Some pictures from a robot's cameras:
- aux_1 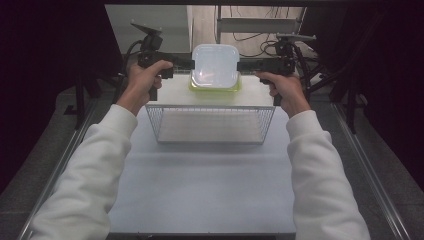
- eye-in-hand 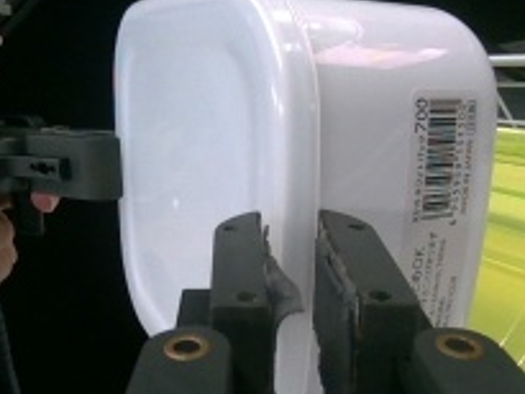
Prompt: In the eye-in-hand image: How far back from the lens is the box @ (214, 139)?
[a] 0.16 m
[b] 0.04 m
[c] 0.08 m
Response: a

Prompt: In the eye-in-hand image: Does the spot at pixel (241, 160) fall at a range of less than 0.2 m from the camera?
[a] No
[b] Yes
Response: b

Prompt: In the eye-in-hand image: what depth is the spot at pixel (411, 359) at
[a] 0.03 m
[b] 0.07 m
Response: b

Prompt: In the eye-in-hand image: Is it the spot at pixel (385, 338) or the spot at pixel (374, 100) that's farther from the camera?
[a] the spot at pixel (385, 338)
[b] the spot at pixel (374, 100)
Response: b

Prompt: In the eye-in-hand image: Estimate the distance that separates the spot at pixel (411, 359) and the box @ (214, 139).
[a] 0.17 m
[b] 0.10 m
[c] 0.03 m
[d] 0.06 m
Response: b

